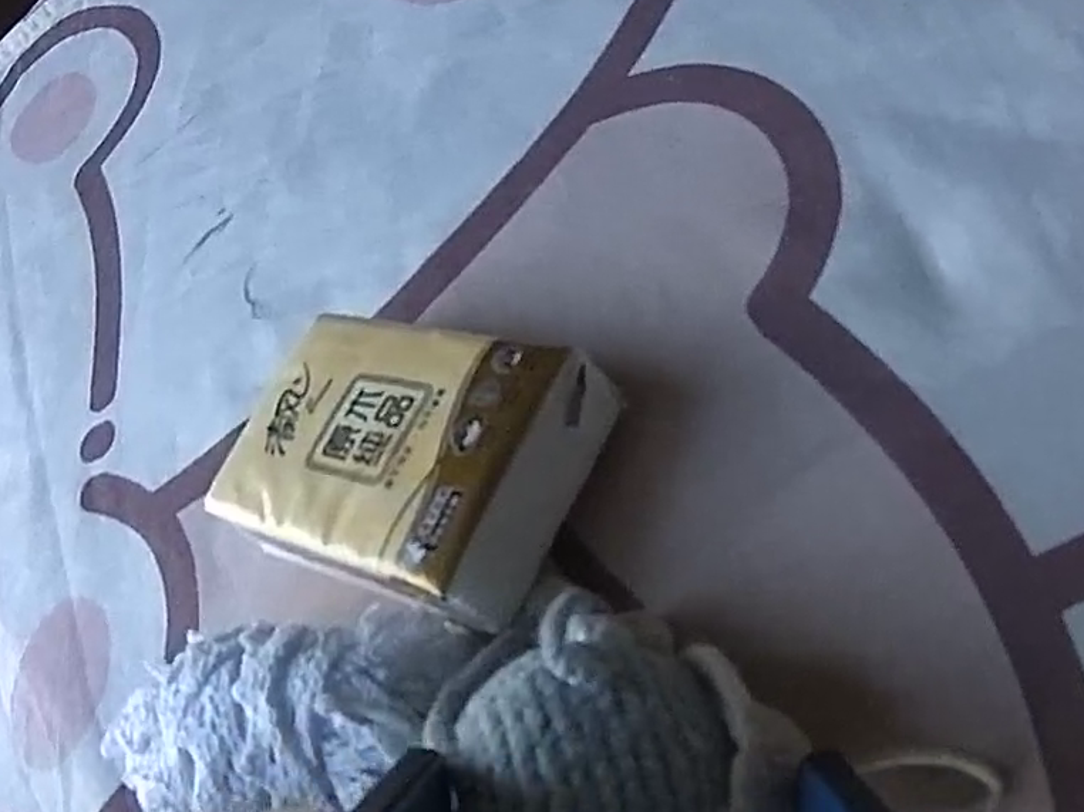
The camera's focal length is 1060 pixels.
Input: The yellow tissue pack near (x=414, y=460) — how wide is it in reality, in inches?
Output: Something like 2.0 inches.
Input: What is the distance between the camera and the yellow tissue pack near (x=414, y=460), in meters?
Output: The camera is 0.193 meters from the yellow tissue pack near (x=414, y=460).
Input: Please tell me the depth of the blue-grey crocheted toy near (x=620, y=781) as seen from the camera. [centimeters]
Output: 13.1 centimeters from the camera.
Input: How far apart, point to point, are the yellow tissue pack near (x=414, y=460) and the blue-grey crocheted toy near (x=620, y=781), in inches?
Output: Roughly 3.4 inches.
